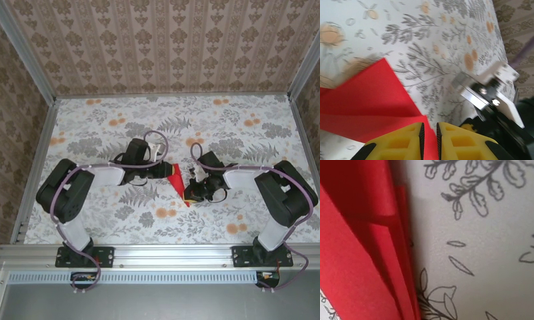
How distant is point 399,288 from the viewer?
6.9 cm

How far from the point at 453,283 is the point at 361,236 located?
0.02m

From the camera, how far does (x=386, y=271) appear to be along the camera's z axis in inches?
2.72

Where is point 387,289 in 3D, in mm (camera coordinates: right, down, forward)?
(-9, 11, 69)

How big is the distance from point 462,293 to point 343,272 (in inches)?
1.19

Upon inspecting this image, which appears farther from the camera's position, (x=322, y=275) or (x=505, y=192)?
(x=322, y=275)

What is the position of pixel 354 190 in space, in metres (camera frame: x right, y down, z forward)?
(-0.015, -0.010, 0.066)

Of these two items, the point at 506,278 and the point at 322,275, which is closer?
the point at 506,278

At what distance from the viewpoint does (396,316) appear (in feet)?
0.24

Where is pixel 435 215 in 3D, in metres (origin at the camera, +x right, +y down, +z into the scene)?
(0.001, -0.005, 0.062)

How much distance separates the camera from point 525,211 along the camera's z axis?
0.05m

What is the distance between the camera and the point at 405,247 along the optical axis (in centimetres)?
6.6

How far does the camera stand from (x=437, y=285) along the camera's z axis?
6.7 cm

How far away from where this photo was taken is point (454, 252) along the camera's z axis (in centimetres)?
6.2

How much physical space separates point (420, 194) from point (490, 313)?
26 millimetres

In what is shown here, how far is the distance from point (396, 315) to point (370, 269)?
0.040ft

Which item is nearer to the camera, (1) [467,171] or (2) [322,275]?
(1) [467,171]

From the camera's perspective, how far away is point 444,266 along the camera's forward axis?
65 mm

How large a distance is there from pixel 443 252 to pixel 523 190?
1.9 centimetres

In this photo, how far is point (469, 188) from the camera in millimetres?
56
